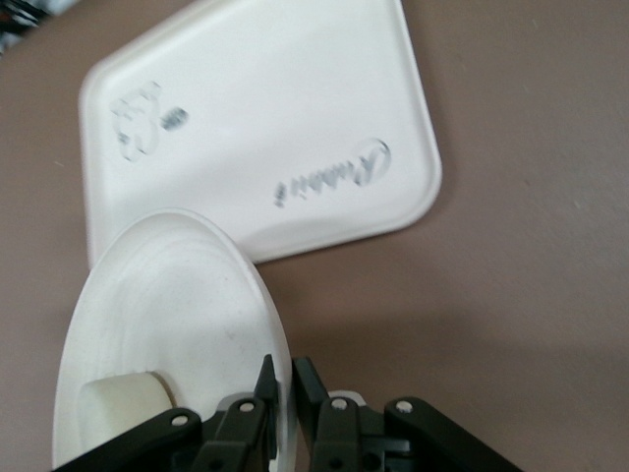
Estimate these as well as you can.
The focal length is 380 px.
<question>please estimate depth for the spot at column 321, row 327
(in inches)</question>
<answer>9.6 in</answer>
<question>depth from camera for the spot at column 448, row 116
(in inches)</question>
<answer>9.0 in</answer>
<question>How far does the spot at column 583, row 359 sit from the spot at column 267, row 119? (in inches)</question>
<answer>9.4 in</answer>
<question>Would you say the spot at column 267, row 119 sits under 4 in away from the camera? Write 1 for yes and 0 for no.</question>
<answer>0</answer>
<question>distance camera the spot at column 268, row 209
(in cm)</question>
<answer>26.6 cm</answer>
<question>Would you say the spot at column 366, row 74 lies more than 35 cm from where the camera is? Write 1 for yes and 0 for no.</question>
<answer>0</answer>
